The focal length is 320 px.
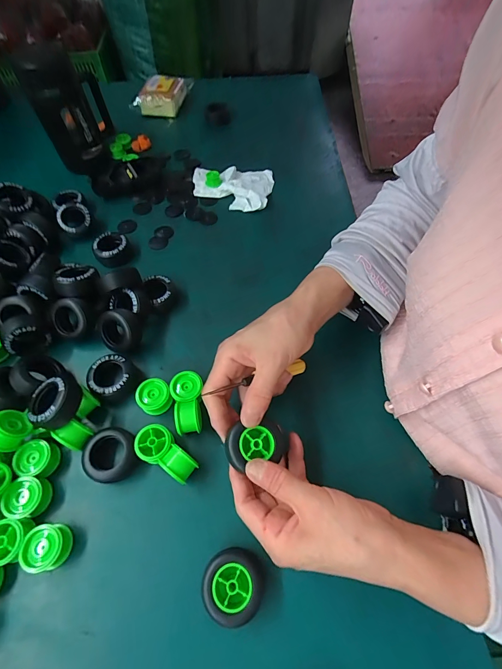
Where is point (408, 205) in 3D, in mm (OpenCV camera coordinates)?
(166, -135, 337)

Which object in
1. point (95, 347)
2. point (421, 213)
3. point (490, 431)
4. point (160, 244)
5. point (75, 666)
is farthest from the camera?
point (160, 244)

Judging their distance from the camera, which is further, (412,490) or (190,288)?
(190,288)

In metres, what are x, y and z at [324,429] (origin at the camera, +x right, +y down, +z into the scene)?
(0.081, 0.104, 0.351)

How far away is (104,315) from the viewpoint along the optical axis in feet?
1.17

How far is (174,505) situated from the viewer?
0.30 meters

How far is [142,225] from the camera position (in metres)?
0.48

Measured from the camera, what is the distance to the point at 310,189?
527 mm

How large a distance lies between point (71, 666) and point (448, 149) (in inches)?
19.78

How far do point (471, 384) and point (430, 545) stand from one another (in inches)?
4.54

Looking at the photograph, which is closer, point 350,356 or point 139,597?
point 139,597

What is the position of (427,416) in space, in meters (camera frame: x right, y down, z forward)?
(0.150, 0.069, 0.273)

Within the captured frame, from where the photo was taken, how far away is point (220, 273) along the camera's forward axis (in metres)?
0.44

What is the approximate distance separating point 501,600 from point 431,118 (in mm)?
1987

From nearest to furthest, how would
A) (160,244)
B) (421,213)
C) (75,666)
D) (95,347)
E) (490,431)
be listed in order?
(490,431) → (75,666) → (421,213) → (95,347) → (160,244)

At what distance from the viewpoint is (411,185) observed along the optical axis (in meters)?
0.34

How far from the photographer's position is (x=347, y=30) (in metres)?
1.63

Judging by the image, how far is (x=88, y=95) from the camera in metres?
0.49

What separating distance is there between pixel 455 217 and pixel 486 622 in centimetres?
26.2

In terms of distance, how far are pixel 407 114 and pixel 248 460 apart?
75.01 inches

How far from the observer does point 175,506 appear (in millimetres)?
302

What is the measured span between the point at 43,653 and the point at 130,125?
2.287 ft

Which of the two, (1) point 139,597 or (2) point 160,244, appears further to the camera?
(2) point 160,244
